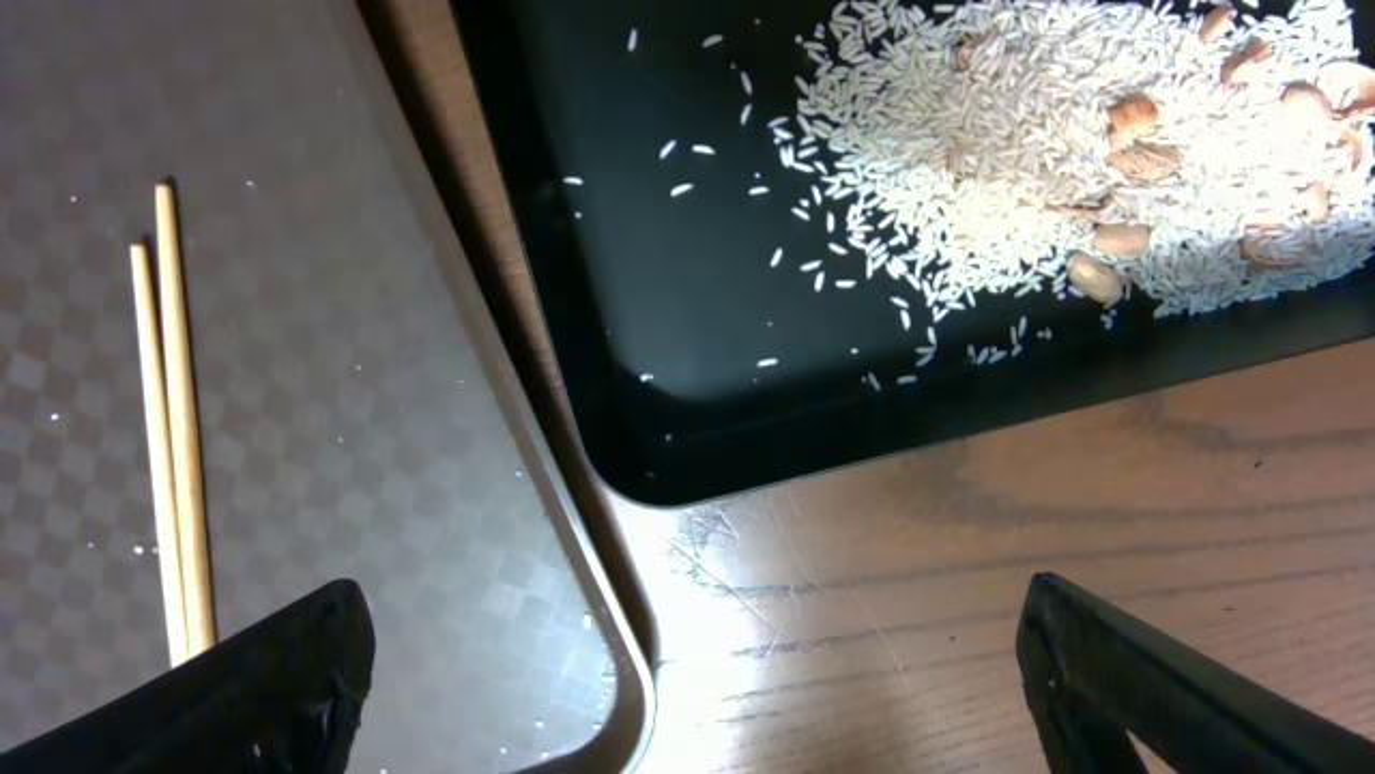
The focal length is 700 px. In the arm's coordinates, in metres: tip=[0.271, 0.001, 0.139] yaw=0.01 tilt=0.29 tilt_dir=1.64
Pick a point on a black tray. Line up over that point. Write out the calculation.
Black tray: pixel (671, 304)
Spot straight below the gripper: (690, 425)
Offset right in the image ≈ -0.007 m
Offset up in the image ≈ 0.041 m
Image right, in the arm's axes = (cos(yaw), sin(yaw)) = (cos(0.01), sin(0.01)) = (1.000, 0.010)
Image up, in the arm's axes = (-sin(yaw), cos(yaw)) = (-0.010, 1.000)
Move = offset right × image right + offset up × image up = -0.007 × (1.000, 0.010) + 0.041 × (-0.010, 1.000) = (-0.007, 0.041) m
New position = tip + move = (0.271, 0.001) + (-0.007, 0.041) = (0.264, 0.042) m
Distance to move = √((-0.007)² + 0.041²) = 0.042 m
Lined up to begin with (within 0.02 m)? 0.042 ≥ 0.02, so no
